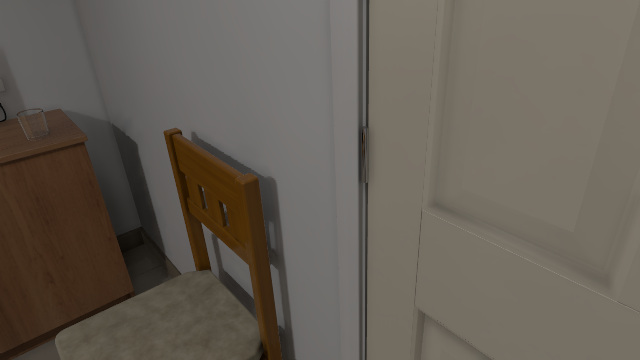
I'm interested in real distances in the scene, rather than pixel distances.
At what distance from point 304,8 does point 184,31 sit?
0.473 m

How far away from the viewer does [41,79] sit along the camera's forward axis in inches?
67.96

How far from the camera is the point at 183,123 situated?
1.204 meters

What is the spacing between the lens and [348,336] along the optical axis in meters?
0.839

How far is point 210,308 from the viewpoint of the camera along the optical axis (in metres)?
1.163

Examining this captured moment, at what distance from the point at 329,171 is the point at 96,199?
1.231 meters

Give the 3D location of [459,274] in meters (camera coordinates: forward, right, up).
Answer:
(0.572, 0.190, -0.129)

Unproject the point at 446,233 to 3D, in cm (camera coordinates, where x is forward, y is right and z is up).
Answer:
(56.5, 17.0, -7.2)

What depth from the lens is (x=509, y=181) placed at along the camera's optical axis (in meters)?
0.470

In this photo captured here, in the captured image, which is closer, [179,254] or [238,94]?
[238,94]

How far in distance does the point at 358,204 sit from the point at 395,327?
234 mm

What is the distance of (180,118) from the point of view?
1209 mm

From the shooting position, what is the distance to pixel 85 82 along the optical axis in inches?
72.15

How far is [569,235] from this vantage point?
439 millimetres

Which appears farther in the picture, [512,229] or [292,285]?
[292,285]

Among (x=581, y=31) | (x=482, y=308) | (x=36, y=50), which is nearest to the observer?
(x=581, y=31)

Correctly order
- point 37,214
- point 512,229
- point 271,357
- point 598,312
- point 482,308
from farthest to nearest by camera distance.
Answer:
point 37,214 → point 271,357 → point 482,308 → point 512,229 → point 598,312

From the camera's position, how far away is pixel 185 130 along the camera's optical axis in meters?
1.211

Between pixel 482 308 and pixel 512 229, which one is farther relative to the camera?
pixel 482 308

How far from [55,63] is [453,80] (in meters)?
1.805

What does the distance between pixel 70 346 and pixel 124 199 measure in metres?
1.155

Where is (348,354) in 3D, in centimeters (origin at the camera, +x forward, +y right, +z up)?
(86.5, 5.9, -36.0)

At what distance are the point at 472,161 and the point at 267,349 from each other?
0.777 m
